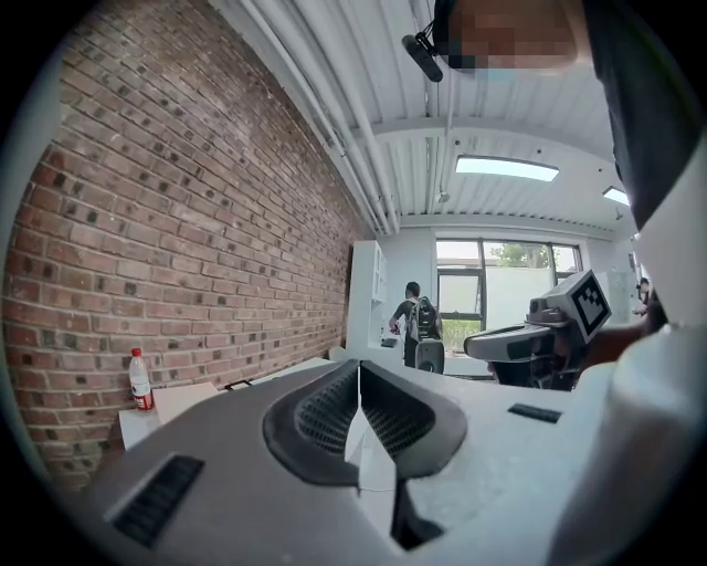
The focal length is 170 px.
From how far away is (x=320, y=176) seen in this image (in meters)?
1.31

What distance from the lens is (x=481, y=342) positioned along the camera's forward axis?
16.8 centimetres

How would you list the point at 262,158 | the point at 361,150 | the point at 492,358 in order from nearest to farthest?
the point at 492,358, the point at 262,158, the point at 361,150

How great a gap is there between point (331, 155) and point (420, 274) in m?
2.36

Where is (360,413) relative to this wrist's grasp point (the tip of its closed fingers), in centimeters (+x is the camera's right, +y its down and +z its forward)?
(0.8, 50.0, 47.5)

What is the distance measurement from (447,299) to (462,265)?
2.427 ft

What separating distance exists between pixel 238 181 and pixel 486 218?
3.67 metres

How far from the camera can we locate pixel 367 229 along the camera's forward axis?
2714 millimetres

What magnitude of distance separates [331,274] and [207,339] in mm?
1155

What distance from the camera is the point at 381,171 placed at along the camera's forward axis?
63.10 inches

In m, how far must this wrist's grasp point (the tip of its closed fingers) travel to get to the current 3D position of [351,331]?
1.73

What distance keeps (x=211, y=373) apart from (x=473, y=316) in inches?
145.69

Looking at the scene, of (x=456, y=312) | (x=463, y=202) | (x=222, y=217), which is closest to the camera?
(x=222, y=217)

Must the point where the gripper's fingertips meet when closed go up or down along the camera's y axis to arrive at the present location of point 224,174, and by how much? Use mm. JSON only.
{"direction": "up", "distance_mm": 533}

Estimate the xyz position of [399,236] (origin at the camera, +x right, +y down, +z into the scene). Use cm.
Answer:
(84.2, -88.9, 317.8)

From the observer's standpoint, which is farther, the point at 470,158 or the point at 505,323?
the point at 505,323

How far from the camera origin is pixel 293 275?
1.07 metres

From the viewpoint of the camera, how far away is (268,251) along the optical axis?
0.86 meters

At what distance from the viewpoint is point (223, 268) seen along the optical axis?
617 mm

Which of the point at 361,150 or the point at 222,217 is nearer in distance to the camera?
the point at 222,217

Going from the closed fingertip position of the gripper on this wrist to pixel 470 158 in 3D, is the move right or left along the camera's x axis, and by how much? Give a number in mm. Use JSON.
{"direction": "right", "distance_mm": 1072}

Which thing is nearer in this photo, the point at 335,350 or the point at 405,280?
the point at 335,350

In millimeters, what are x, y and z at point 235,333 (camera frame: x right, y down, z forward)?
(-571, 248, 670)

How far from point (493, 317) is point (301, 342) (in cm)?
341.7

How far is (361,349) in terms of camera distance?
1.69 metres

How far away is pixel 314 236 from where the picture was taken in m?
1.28

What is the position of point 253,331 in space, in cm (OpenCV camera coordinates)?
(-53.7, 26.2, 77.0)
